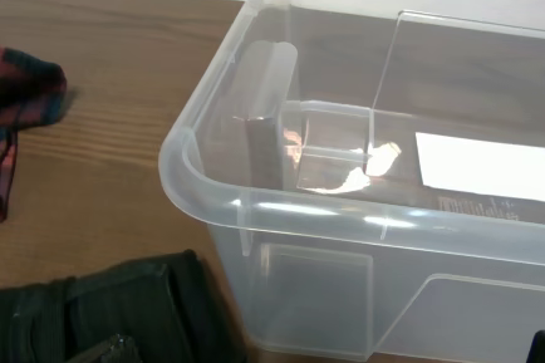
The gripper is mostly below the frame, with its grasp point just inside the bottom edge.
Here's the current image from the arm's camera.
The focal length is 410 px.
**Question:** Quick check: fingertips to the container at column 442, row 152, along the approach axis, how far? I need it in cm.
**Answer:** About 27.5 cm.

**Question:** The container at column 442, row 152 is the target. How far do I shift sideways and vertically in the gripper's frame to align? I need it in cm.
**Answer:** Shift 10.5 cm right and 4.0 cm down.

